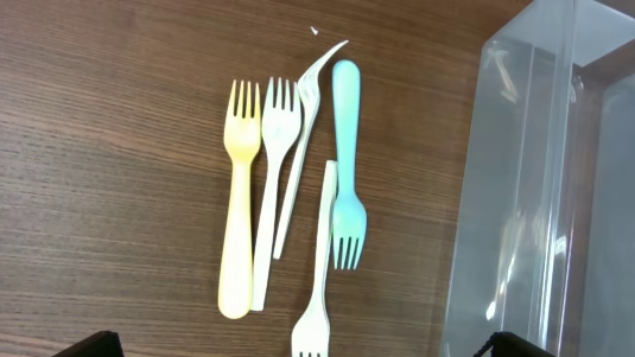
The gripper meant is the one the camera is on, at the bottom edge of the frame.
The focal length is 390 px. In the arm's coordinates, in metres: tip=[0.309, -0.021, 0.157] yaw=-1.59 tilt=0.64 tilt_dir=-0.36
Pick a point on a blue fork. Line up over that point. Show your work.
Blue fork: pixel (350, 217)
Spot straight below the gripper: (245, 298)
Offset right in the picture: about 0.072 m
Offset up in the picture: about 0.055 m
Picture right, in the arm's axes = (cos(yaw), sin(yaw)) = (cos(-1.59), sin(-1.59)) = (-0.019, -1.000)
Picture up, in the arm's axes = (-sin(yaw), cos(yaw)) = (1.000, -0.019)
Move = offset right * picture right + offset up * picture up = 0.072 * (-0.019, -1.000) + 0.055 * (1.000, -0.019) = (0.054, -0.073) m
New position = tip + move = (0.309, -0.021) + (0.054, -0.073) = (0.363, -0.094) m
Distance to move = sqrt(0.054^2 + (-0.073)^2) = 0.091 m
Already lined up (within 0.02 m)? 0.091 >= 0.02, so no
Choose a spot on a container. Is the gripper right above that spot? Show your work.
Container: pixel (570, 256)
Spot straight below the gripper: (245, 298)
Offset right in the picture: about 0.281 m
Offset up in the picture: about 0.031 m
Picture right, in the arm's axes = (cos(yaw), sin(yaw)) = (cos(-1.59), sin(-1.59)) = (-0.019, -1.000)
Picture up, in the arm's axes = (-sin(yaw), cos(yaw)) = (1.000, -0.019)
Move = offset right * picture right + offset up * picture up = 0.281 * (-0.019, -1.000) + 0.031 * (1.000, -0.019) = (0.026, -0.282) m
New position = tip + move = (0.309, -0.021) + (0.026, -0.282) = (0.335, -0.303) m
Distance to move = sqrt(0.026^2 + (-0.282)^2) = 0.283 m
Lined up (within 0.02 m)? 0.283 >= 0.02, so no
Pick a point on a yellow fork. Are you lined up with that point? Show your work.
Yellow fork: pixel (242, 122)
Spot straight below the gripper: (245, 298)
Offset right in the picture: about -0.005 m
Offset up in the picture: about 0.120 m
Picture right, in the arm's axes = (cos(yaw), sin(yaw)) = (cos(-1.59), sin(-1.59)) = (-0.019, -1.000)
Picture up, in the arm's axes = (-sin(yaw), cos(yaw)) = (1.000, -0.019)
Move = offset right * picture right + offset up * picture up = -0.005 * (-0.019, -1.000) + 0.120 * (1.000, -0.019) = (0.120, 0.003) m
New position = tip + move = (0.309, -0.021) + (0.120, 0.003) = (0.429, -0.018) m
Distance to move = sqrt(0.120^2 + 0.003^2) = 0.120 m
Lined up (within 0.02 m)? 0.120 >= 0.02, so no
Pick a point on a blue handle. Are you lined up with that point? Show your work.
Blue handle: pixel (345, 82)
Spot straight below the gripper: (245, 298)
Offset right in the picture: about 0.070 m
Offset up in the picture: about 0.159 m
Picture right, in the arm's axes = (cos(yaw), sin(yaw)) = (cos(-1.59), sin(-1.59)) = (-0.019, -1.000)
Picture up, in the arm's axes = (-sin(yaw), cos(yaw)) = (1.000, -0.019)
Move = offset right * picture right + offset up * picture up = 0.070 * (-0.019, -1.000) + 0.159 * (1.000, -0.019) = (0.158, -0.073) m
New position = tip + move = (0.309, -0.021) + (0.158, -0.073) = (0.467, -0.094) m
Distance to move = sqrt(0.158^2 + (-0.073)^2) = 0.174 m
Lined up (within 0.02 m)? 0.174 >= 0.02, so no
